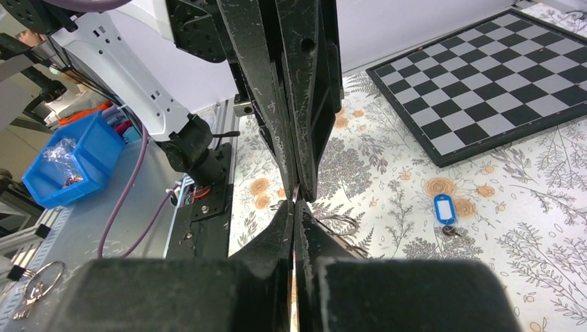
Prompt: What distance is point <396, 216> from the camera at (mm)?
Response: The range from the camera to point <396, 216> is 416 mm.

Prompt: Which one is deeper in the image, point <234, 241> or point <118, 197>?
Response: Of point <118, 197> and point <234, 241>, the one with the larger depth is point <118, 197>.

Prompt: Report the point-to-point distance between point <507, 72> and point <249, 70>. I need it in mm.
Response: The 3D distance between point <507, 72> and point <249, 70> comes to 514 mm.

